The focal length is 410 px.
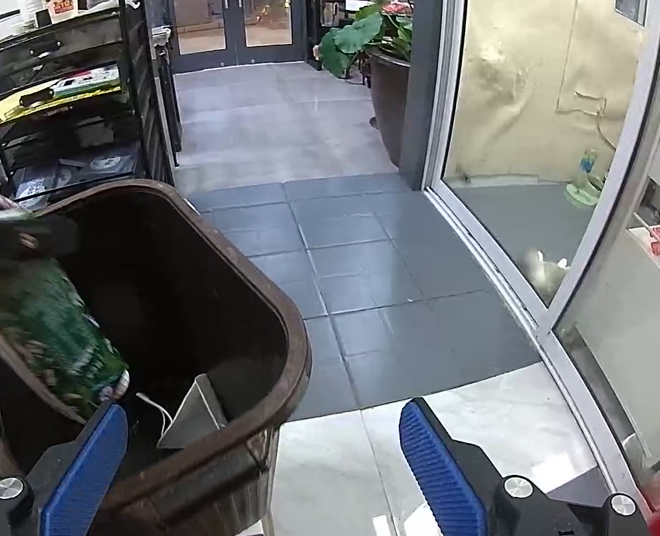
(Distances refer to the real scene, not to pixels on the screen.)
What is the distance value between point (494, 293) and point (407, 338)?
1.180ft

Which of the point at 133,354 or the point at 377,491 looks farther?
the point at 377,491

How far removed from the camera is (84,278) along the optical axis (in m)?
0.377

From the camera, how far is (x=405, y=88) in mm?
1663

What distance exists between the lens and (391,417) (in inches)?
34.86

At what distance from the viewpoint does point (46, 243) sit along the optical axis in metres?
0.142

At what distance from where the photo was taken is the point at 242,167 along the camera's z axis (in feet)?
6.795

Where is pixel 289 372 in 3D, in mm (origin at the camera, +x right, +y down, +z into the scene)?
(-22, 57, 220)

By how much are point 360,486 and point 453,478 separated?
78.5 cm

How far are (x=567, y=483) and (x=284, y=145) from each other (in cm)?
211.9

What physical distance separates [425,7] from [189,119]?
6.477 ft

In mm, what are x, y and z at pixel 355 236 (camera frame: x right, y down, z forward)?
(90, -108, 1404)

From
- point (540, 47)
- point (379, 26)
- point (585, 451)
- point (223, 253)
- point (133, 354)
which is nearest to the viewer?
point (223, 253)

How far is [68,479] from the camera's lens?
0.065 meters

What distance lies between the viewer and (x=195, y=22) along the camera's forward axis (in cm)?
349.6

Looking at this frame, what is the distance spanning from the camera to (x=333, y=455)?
2.641 feet

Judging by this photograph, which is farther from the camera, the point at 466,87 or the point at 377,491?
the point at 466,87

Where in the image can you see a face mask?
(195, 411)
